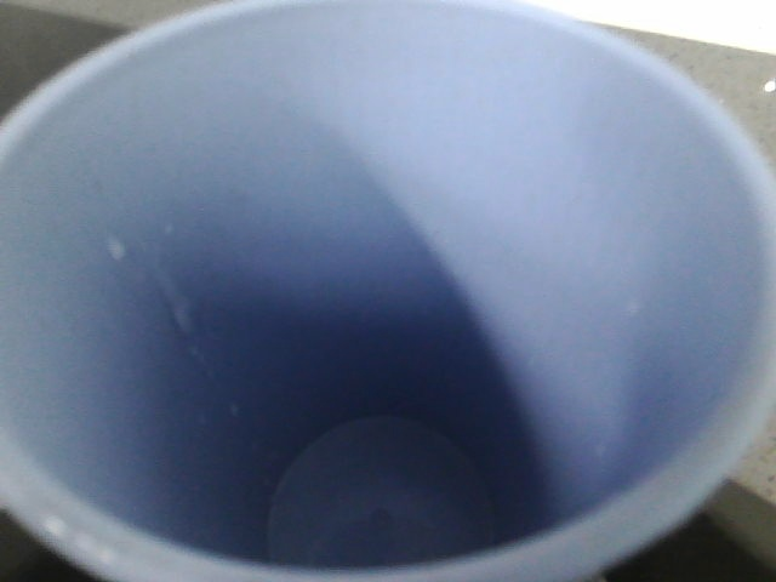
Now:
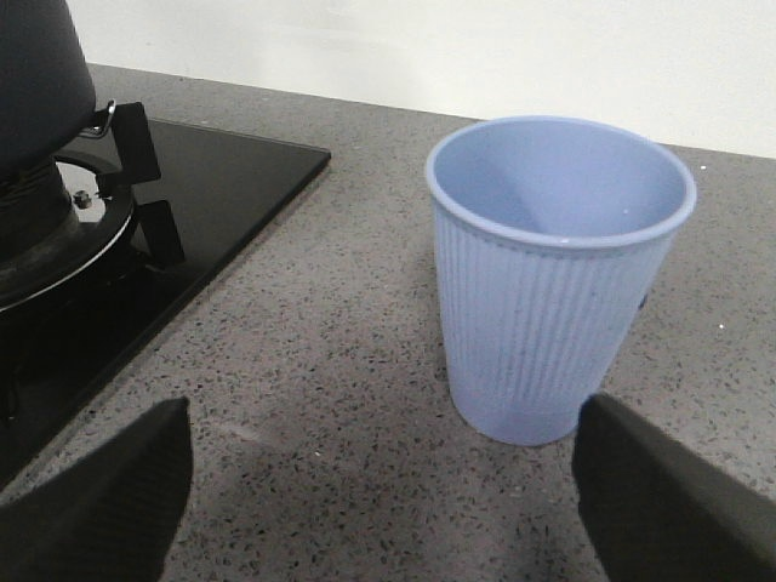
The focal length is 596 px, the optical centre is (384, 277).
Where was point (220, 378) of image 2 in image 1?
out of view
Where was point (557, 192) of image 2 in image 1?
[440, 179]
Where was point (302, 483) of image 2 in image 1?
out of view
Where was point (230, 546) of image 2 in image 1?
out of view
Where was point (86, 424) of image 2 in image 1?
out of view
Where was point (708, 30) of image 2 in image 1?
out of view
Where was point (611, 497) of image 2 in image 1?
on the gripper
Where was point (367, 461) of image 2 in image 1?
out of view
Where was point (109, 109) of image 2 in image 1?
out of view
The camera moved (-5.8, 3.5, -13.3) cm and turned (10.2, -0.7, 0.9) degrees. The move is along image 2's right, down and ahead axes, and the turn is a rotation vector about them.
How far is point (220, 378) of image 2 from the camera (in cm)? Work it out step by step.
Same point in image 1: out of view, so can't triangulate
Estimated depth ≈ 26.8 cm
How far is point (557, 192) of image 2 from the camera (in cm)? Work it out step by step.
Same point in image 1: (440, 179)
Lens distortion: small
With the camera's turn undone = (440, 179) rotated by (-10.2, 0.7, -0.9) degrees = (446, 285)
Disparity in x = 446 − 557 = -111 px
Pixels from centre = 446 − 384 = 62 px
Depth = (focal length × move right − pixels from centre × move ahead) / disparity = (596 × (-5.8) − 62 × (-13.3)) / (-111) = (-3456.8 − (-824.6)) / (-111) = -2632.2 / (-111) = 23.7 cm
